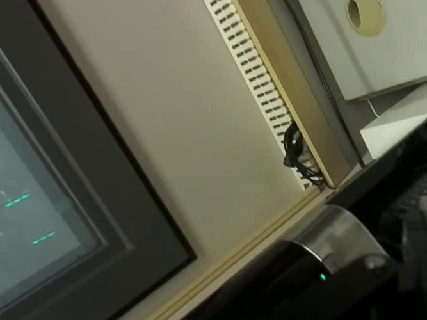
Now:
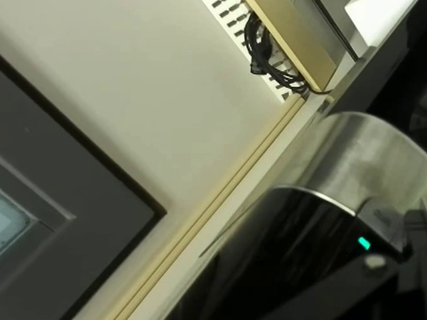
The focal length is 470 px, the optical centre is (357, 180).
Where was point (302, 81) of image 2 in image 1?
[321, 177]
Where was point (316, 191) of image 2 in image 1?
[305, 246]
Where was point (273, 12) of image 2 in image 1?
[309, 123]
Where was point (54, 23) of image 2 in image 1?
[154, 108]
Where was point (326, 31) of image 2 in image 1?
[346, 143]
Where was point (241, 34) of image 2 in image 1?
[282, 134]
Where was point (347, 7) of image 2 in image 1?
[362, 130]
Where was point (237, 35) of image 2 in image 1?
[279, 135]
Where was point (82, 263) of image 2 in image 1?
[126, 284]
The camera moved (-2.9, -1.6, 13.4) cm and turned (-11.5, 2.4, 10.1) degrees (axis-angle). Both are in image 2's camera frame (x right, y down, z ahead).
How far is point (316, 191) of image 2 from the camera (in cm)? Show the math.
Same point in image 1: (305, 246)
Lens distortion: small
Without the rotation = (305, 246) rotated by (11.5, -2.4, -10.1) degrees = (290, 162)
Shift in y = 162 - 191 = -29 px
Pixels from centre = 162 - 180 = -18 px
Depth = (focal length * move down - pixels from centre * move ahead) / shift = (470 * (-1.6) - (-18) * 13.4) / (-29) = (-752 - (-241.2)) / (-29) = -510.8 / (-29) = 17.6 cm
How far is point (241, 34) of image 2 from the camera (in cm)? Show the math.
Same point in image 1: (282, 134)
Lens distortion: small
Without the rotation = (282, 134) rotated by (11.5, -2.4, -10.1) degrees = (243, 52)
Shift in y = 52 - 34 = 18 px
Pixels from centre = 52 - 180 = -128 px
Depth = (focal length * move down - pixels from centre * move ahead) / shift = (470 * (-1.6) - (-128) * 13.4) / 18 = (-752 - (-1715.2)) / 18 = 963.2 / 18 = 53.5 cm
